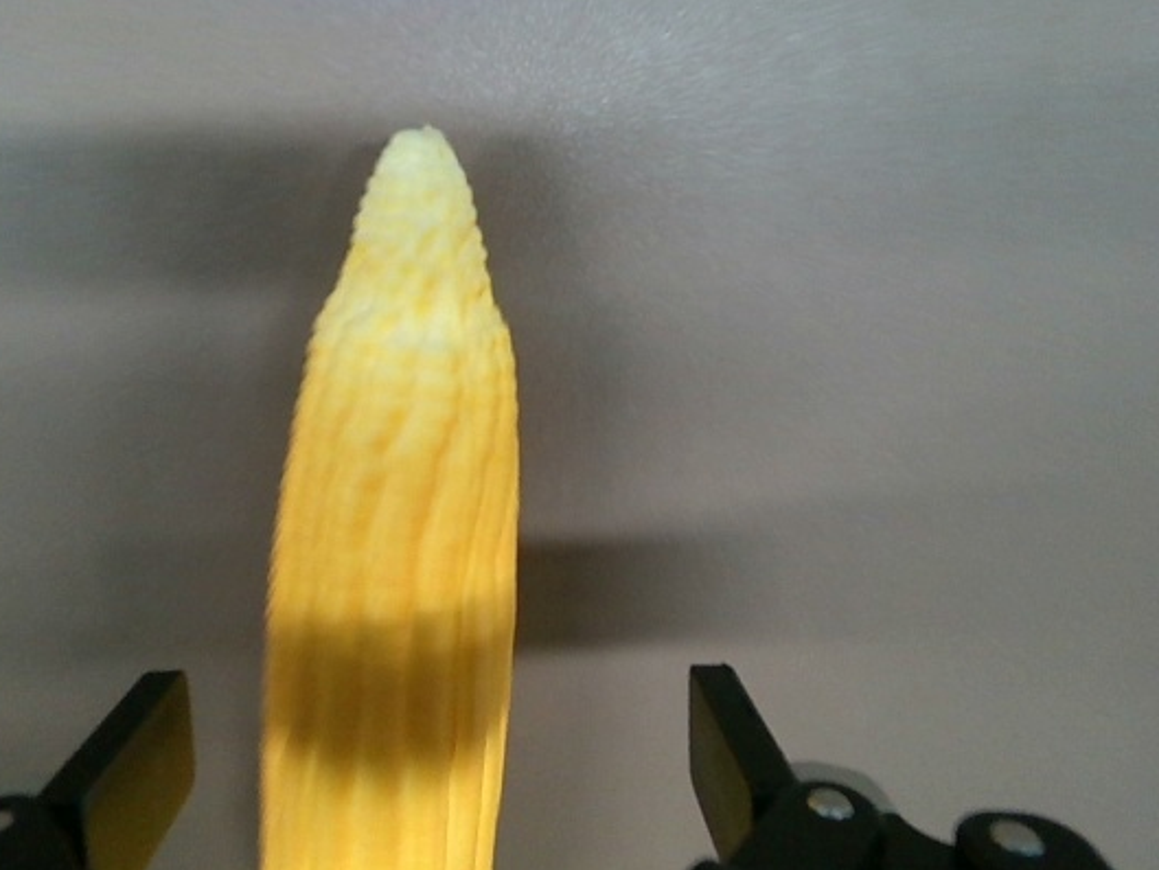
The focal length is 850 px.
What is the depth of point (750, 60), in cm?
15.6
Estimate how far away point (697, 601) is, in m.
0.19
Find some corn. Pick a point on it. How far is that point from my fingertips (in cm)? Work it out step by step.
Where the fingertips would meet: at (442, 678), depth ≈ 16.4 cm
Corn: at (393, 564), depth ≈ 13.2 cm
Ahead = object depth - fingertip depth = 13.2 - 16.4 = -3.2 cm
Right of the fingertips ≈ -0.6 cm
Down from the fingertips ≈ -2.9 cm
Straight-line distance = √(ahead² + right² + down²) = √((-3.2)² + (-0.6)² + (-2.9)²) = 4.4 cm
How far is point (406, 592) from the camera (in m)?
0.13
